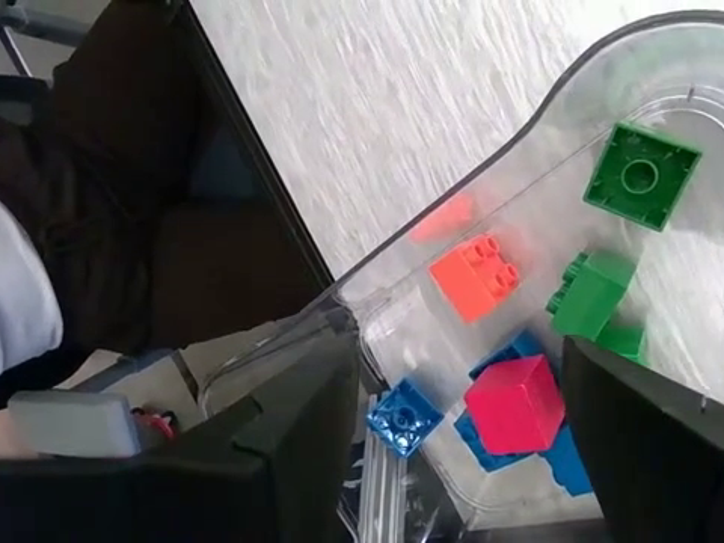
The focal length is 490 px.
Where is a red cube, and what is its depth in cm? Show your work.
Pixel: (513, 398)
Edges: (499, 362), (531, 451)
Span in the image = √((531 − 499)² + (451 − 362)²) = 95 px
True span ≈ 4.1 cm
Depth = focal length × true span / span in the image = 490 × 4.1 / 95 = 21.1 cm
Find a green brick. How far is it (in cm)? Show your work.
Pixel: (647, 165)
Edges: (624, 217), (659, 135)
Span in the image = √((659 − 624)² + (217 − 135)²) = 89 px
True span ≈ 3.2 cm
Depth = focal length × true span / span in the image = 490 × 3.2 / 89 = 17.6 cm
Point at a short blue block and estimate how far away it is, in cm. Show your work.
Pixel: (406, 417)
Edges: (383, 441), (423, 396)
Span in the image = √((423 − 383)² + (441 − 396)²) = 60 px
True span ≈ 3.4 cm
Depth = focal length × true span / span in the image = 490 × 3.4 / 60 = 27.8 cm
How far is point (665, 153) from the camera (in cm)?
18.0
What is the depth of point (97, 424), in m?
0.687
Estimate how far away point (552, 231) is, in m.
0.231
